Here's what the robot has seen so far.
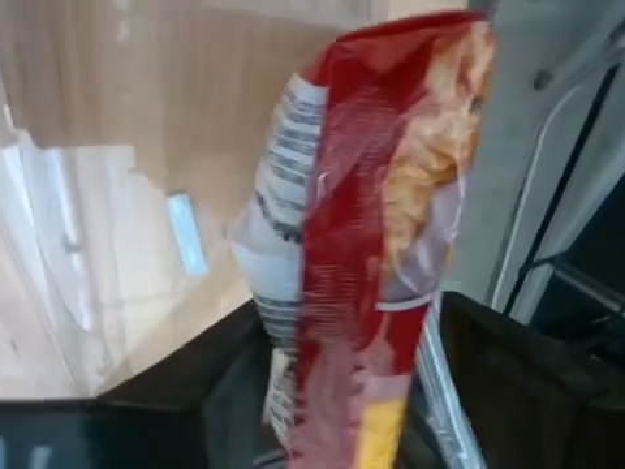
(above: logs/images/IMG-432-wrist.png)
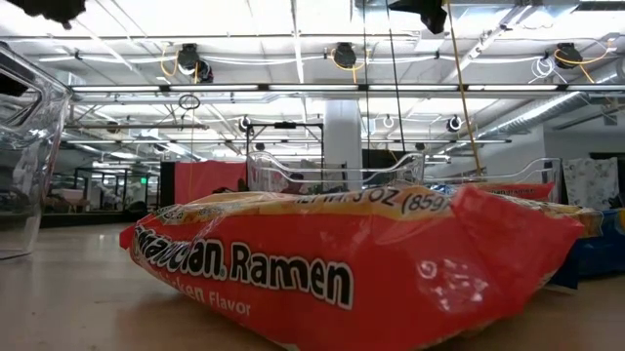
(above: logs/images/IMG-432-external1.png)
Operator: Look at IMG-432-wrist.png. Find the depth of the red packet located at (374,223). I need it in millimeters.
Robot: The red packet located at (374,223) lies at roughly 78 millimeters from the camera.
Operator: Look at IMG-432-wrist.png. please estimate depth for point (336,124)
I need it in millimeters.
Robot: From where the picture was taken, point (336,124) is about 75 millimeters away.
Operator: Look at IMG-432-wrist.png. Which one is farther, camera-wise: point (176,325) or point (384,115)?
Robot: Of point (176,325) and point (384,115), the more distant from the viewpoint is point (176,325).
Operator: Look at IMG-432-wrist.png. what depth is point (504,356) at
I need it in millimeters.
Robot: The camera sees point (504,356) at a depth of 73 millimeters.
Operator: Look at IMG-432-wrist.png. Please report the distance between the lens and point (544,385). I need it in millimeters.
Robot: The depth at point (544,385) is 63 millimeters.
